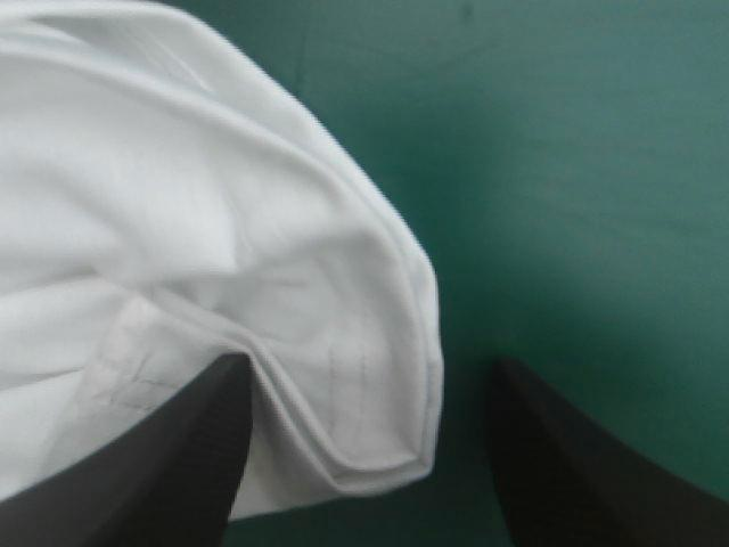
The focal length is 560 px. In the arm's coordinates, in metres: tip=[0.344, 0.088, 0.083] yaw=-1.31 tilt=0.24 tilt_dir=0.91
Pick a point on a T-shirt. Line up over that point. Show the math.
T-shirt: pixel (365, 433)
Going straight down, the gripper lands at: (369, 395)
Error right in the image: about 0.000 m
Error up in the image: about -0.007 m
Image right, in the arm's axes = (cos(yaw), sin(yaw)) = (cos(-1.31), sin(-1.31)) = (0.258, -0.966)
Image up, in the arm's axes = (-sin(yaw), cos(yaw)) = (0.966, 0.258)
Move = error right * image right + error up * image up = 0.000 * (0.258, -0.966) + (-0.007) * (0.966, 0.258) = (-0.007, -0.002) m
Goal = tip + move = (0.344, 0.088) + (-0.007, -0.002) = (0.337, 0.086) m
Length of the move = sqrt((-0.007)^2 + (-0.002)^2) = 0.007 m
Lined up before moving (within 0.02 m)? 0.007 < 0.02, so yes
